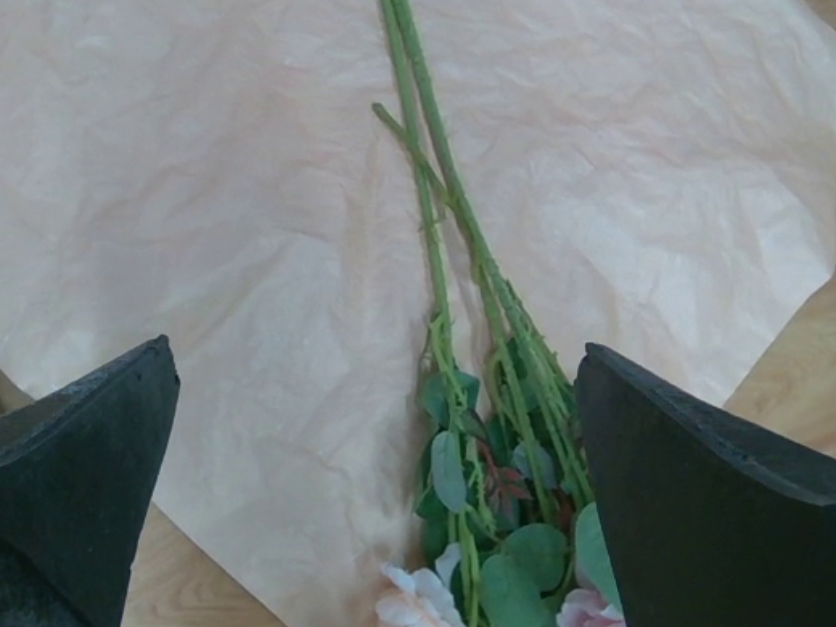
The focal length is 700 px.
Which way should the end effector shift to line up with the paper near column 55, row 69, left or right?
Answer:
Left.
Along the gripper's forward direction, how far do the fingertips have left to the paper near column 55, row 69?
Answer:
21.9 cm.
